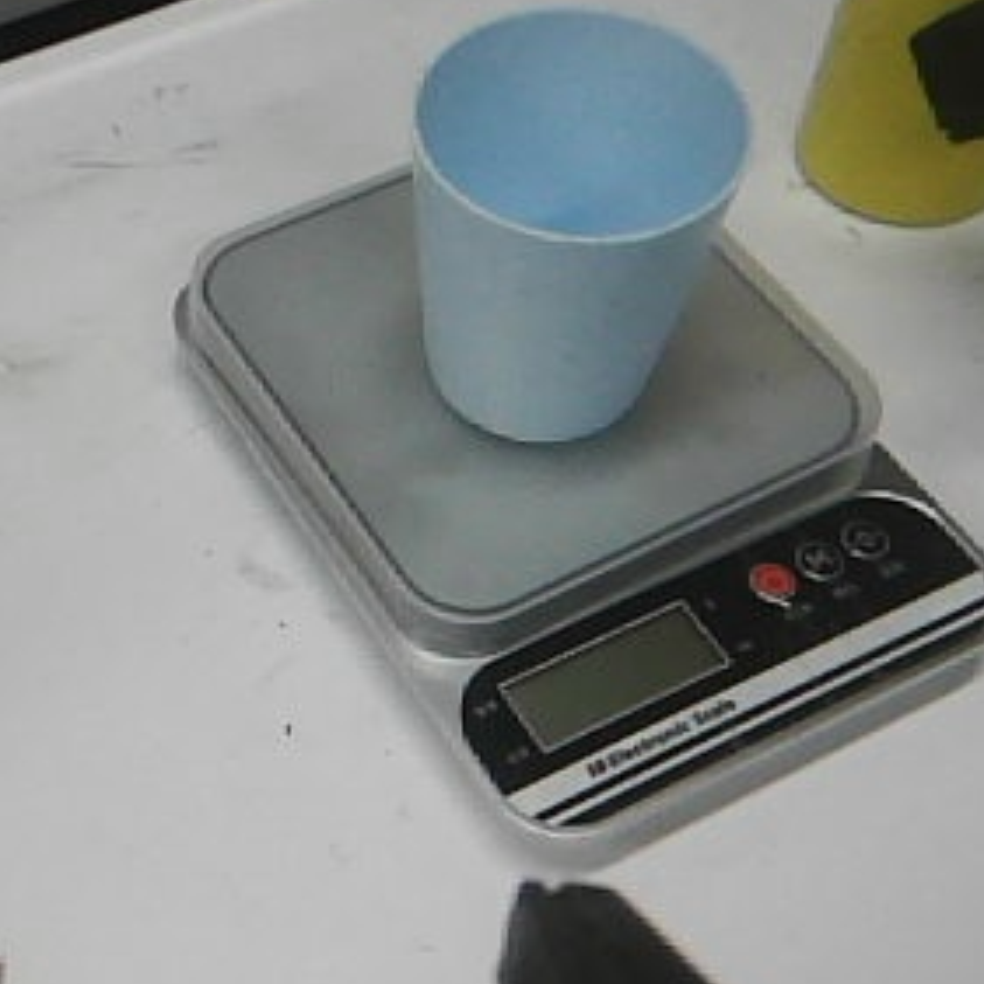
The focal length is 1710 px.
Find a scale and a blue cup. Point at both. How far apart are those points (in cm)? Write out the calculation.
Scale: at (642, 614), depth: about 42.4 cm
Blue cup: at (579, 134), depth: about 42.0 cm
Difference across the image: about 11.8 cm
Depth difference = 42.4 - 42.0 = 0.4 cm
Distance = sqrt(difference across the image^2 + depth difference^2) = sqrt(11.8^2 + 0.4^2) = 11.8 cm
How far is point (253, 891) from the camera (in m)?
0.41
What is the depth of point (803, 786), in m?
0.42
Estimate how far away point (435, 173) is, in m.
0.37
